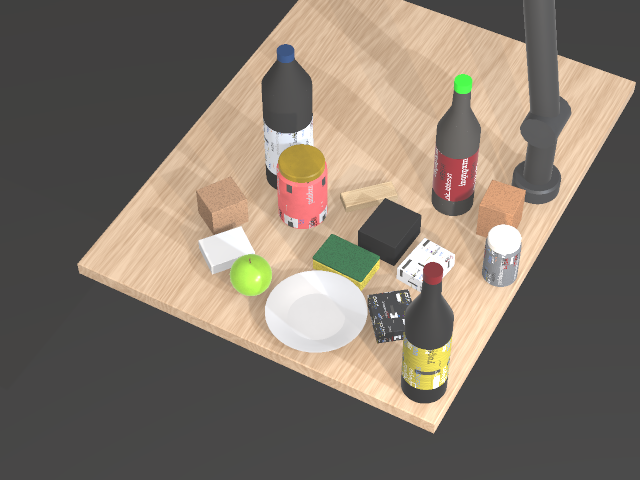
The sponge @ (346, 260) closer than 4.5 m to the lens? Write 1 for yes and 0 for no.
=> 1
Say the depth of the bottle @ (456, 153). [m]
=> Approximately 2.51 m.
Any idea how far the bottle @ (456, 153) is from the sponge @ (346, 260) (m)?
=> Approximately 0.26 m.
